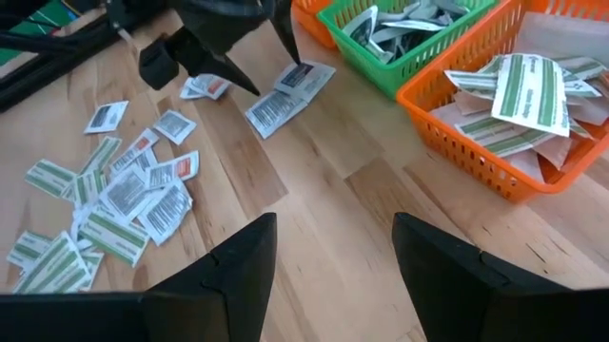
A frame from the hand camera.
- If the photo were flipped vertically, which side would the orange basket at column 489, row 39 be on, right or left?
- right
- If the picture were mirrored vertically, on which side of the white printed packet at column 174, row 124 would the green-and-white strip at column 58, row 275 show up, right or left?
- left
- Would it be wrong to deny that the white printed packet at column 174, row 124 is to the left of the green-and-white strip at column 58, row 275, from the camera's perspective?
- no
